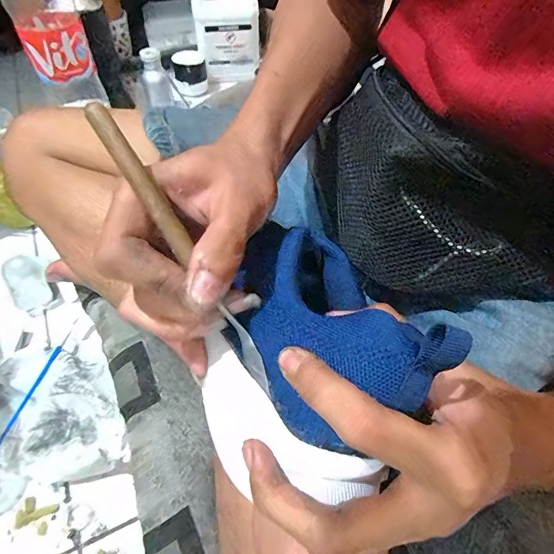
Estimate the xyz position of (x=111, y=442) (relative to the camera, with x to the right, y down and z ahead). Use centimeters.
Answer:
(-15.2, 15.2, 37.7)

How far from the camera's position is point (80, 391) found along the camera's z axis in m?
0.401

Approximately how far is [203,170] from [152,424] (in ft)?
0.785

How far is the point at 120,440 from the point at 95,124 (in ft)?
0.990

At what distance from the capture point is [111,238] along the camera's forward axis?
17.5cm

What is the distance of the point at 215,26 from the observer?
79.5cm

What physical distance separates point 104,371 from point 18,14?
1.619 feet

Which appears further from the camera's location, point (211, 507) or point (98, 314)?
point (98, 314)

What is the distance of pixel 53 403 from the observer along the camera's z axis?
38.9 cm

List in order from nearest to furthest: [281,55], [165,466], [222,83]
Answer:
[281,55] < [165,466] < [222,83]

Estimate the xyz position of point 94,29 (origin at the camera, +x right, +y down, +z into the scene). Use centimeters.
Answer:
(-35.0, -47.6, 78.3)

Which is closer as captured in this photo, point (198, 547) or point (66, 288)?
point (198, 547)

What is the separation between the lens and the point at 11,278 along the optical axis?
0.493 m

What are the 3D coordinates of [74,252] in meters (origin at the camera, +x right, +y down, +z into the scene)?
(-0.195, -0.024, 0.394)

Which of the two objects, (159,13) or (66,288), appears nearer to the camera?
(66,288)

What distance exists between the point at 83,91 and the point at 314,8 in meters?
0.444

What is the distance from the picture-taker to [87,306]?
17.87 inches

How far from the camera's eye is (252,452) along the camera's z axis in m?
0.173

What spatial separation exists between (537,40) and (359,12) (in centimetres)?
22.0

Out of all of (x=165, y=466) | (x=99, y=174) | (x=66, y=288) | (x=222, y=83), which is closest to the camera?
(x=165, y=466)

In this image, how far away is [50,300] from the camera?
488 millimetres

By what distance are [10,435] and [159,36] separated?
33.20 inches

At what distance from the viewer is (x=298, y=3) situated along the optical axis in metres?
0.329
